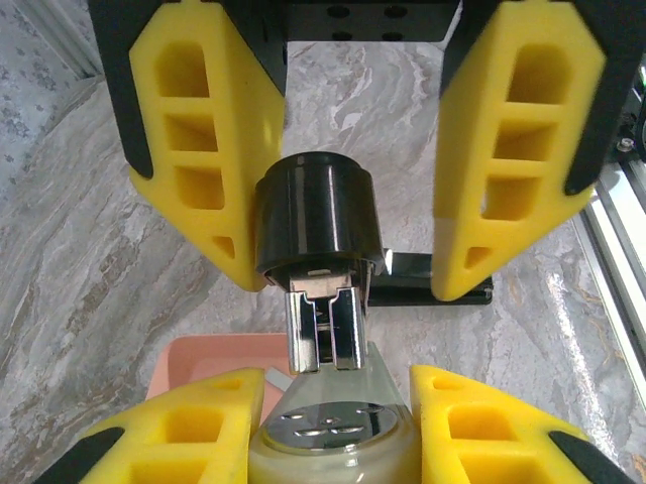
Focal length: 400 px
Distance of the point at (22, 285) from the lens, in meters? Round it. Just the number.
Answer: 0.47
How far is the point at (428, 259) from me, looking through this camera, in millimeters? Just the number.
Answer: 322
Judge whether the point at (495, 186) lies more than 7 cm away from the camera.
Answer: yes
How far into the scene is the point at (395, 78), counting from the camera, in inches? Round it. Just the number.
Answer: 20
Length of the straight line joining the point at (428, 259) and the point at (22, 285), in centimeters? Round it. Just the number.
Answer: 47
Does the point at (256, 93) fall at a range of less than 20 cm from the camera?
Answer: yes
